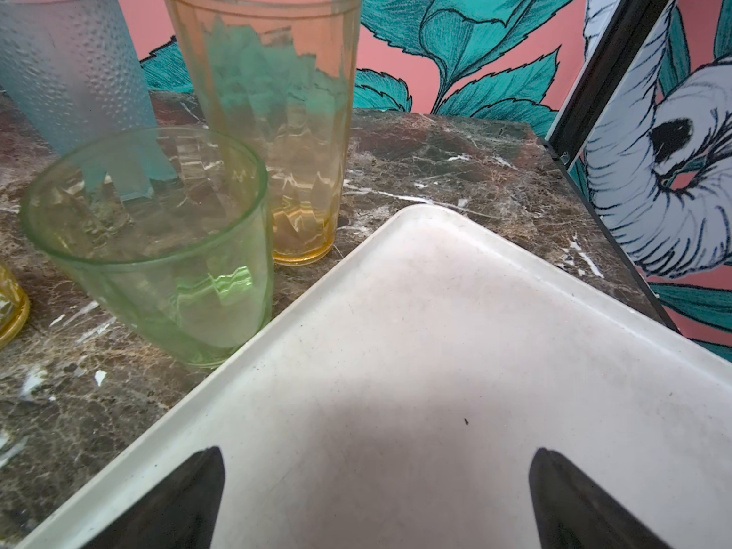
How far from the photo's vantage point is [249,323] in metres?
0.17

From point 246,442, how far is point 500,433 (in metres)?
0.13

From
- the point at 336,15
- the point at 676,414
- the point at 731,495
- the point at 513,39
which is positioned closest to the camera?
the point at 336,15

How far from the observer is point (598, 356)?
20.0cm

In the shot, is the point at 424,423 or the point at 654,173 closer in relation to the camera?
the point at 424,423

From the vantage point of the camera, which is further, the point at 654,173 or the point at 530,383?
the point at 654,173

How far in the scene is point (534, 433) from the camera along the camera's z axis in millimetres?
166

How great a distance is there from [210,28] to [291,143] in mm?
49

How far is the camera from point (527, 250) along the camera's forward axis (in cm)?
26.2

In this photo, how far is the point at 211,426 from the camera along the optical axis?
156 millimetres

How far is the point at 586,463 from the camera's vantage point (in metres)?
0.16

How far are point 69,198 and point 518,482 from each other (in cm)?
23.6

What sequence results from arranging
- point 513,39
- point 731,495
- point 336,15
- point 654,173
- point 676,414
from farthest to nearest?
point 513,39, point 654,173, point 676,414, point 731,495, point 336,15

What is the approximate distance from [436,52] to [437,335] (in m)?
0.32

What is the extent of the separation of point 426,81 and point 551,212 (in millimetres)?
214

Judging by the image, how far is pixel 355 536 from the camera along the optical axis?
13.4 centimetres

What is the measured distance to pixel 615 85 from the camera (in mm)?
365

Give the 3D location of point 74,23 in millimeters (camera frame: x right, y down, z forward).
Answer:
(-158, -127, 181)

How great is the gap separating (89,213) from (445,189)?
259 millimetres

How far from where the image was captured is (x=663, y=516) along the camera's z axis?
14.6cm

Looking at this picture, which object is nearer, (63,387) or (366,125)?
(63,387)

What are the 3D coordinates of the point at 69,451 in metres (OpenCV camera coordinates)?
(-0.138, 0.077, 0.147)

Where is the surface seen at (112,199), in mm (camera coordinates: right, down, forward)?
(-119, -32, 153)
